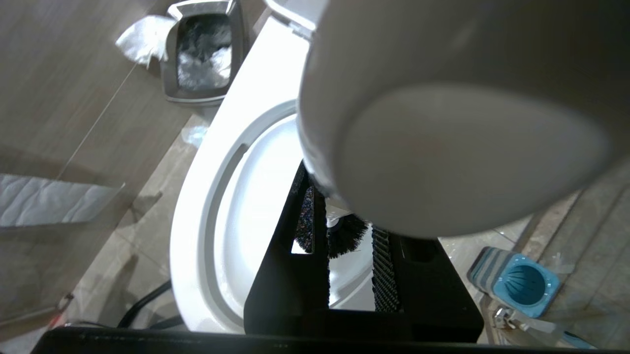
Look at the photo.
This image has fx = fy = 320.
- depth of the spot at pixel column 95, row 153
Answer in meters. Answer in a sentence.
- The z-distance from the camera to the spot at pixel column 95, row 153 is 0.745 m.
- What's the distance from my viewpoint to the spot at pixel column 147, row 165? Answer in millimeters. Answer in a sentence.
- From the lens, the spot at pixel column 147, row 165 is about 925 mm away.
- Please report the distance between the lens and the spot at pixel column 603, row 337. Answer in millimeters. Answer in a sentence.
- In camera coordinates, the spot at pixel column 603, row 337 has a depth of 748 mm.
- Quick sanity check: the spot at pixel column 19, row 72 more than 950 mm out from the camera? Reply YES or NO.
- NO
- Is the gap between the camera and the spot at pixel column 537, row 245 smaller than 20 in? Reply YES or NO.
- NO
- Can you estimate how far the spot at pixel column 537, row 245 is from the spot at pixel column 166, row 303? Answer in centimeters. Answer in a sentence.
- A string stretched from the spot at pixel column 166, row 303 to the spot at pixel column 537, row 245 would measure 100.4 cm.
